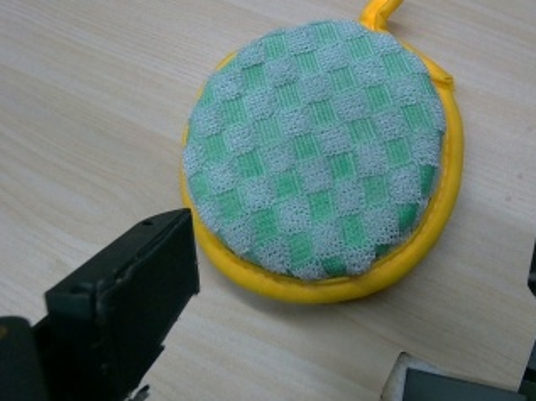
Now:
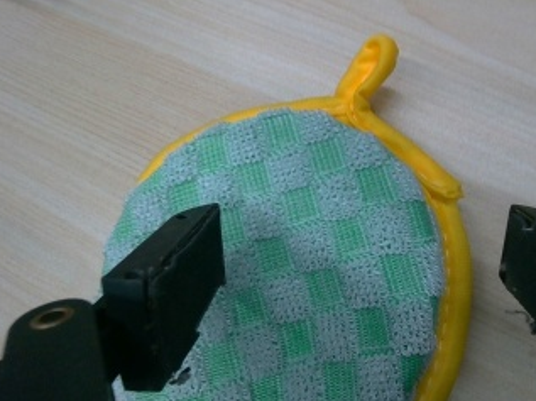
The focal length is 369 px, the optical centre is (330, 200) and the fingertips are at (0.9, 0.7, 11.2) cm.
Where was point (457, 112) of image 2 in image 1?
[447, 38]
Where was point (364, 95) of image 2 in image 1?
[383, 15]
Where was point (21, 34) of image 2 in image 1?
out of view
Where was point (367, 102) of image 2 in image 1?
[384, 22]
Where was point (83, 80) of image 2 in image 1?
[148, 18]
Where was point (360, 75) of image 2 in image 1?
[378, 4]
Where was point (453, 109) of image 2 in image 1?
[444, 36]
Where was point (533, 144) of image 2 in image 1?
[507, 61]
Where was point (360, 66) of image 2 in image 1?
[377, 0]
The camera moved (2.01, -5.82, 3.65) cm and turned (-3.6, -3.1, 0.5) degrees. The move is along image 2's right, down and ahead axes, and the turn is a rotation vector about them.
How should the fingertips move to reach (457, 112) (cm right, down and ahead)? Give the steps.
Match in image 1: (447, 38)
Lens distortion: small
Without the rotation = (447, 38) rotated by (3.6, 3.1, -0.5) degrees = (472, 5)
Shift in y = 5 - 112 = -107 px
Pixels from centre = 5 - 200 = -195 px
Depth = (focal length * move down - pixels from centre * move ahead) / shift = (369 * (-5.82) - (-195) * 3.65) / (-107) = (-2147.58 - (-711.75)) / (-107) = -1435.83 / (-107) = 13.4 cm
Right of the camera = (x - centre x) * depth / focal length = (457 - 330) * 13.4 / 369 = 4.6 cm
Down from the camera = (y - centre y) * depth / focal length = (112 - 200) * 13.4 / 369 = -3.2 cm
Offset = (right, down, depth) - fingertips = (4.6, -3.2, 13.4) - (0.9, 0.7, 11.2) = (3.7, -3.9, 2.2) cm
Between the fingers? no
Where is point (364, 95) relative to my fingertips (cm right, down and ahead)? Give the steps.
Match in image 1: (383, 15)
Lens distortion: small
Without the rotation = (383, 15) rotated by (3.6, 3.1, -0.5) degrees = (404, -18)
Shift in y = -18 - 95 = -113 px
Pixels from centre = -18 - 200 = -218 px
Depth = (focal length * move down - pixels from centre * move ahead) / shift = (369 * (-5.82) - (-218) * 3.65) / (-113) = (-2147.58 - (-795.7)) / (-113) = -1351.88 / (-113) = 12.0 cm
Right of the camera = (x - centre x) * depth / focal length = (364 - 330) * 12.0 / 369 = 1.1 cm
Down from the camera = (y - centre y) * depth / focal length = (95 - 200) * 12.0 / 369 = -3.4 cm
Offset = (right, down, depth) - fingertips = (1.1, -3.4, 12.0) - (0.9, 0.7, 11.2) = (0.2, -4.1, 0.8) cm
Between the fingers? no
